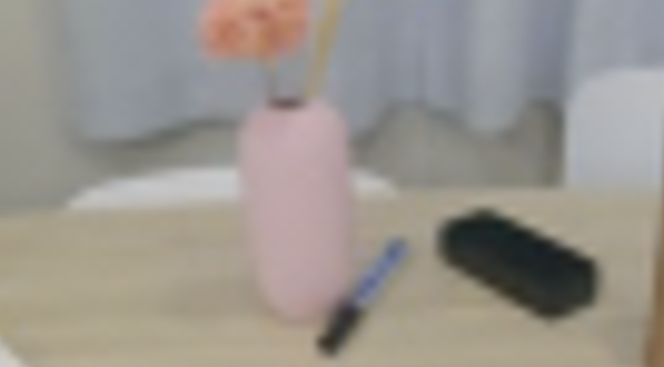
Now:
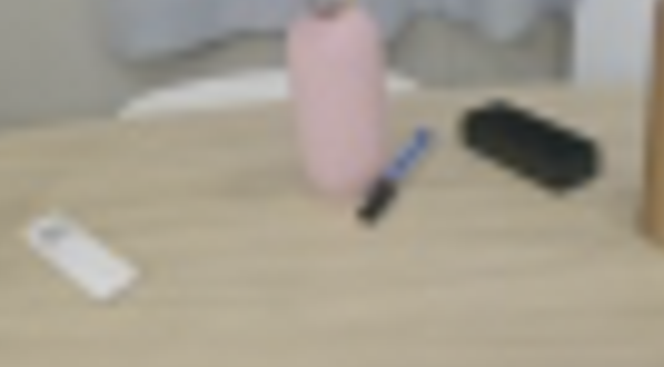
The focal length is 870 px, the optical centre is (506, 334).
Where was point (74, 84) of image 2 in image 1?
[33, 165]
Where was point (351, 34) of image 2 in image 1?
[314, 129]
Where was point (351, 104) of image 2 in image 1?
[313, 210]
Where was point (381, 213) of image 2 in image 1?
[345, 342]
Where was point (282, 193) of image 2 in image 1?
[233, 311]
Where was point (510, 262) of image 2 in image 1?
out of view
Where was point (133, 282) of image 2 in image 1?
out of view
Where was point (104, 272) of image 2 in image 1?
out of view
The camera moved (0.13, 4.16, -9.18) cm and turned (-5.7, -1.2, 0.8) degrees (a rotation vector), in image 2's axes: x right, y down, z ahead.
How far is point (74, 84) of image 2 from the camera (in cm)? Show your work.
Match in image 1: (33, 165)
Lens distortion: too large to triangulate
Depth by eye ≈ 119.3 cm
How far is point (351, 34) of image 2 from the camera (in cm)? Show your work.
Match in image 1: (314, 129)
Lens distortion: too large to triangulate
Depth by eye ≈ 58.8 cm
